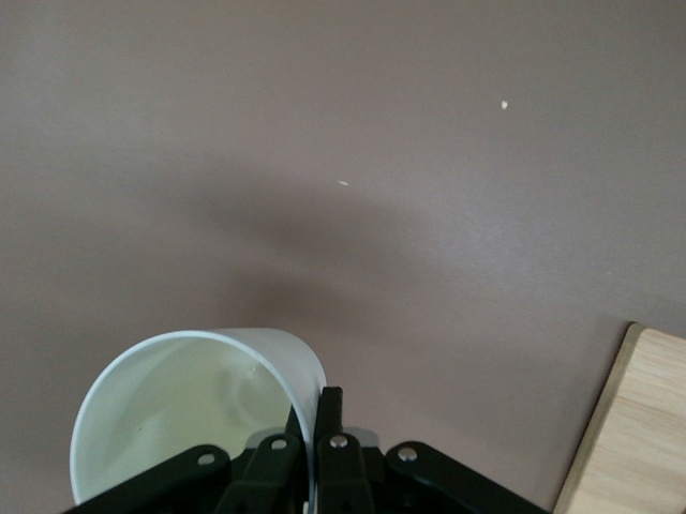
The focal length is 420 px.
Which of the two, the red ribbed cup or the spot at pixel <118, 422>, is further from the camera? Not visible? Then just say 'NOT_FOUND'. NOT_FOUND
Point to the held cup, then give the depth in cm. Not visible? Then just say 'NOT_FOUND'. <194, 411>, 18.4cm
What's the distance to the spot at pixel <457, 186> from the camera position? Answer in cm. 29.6
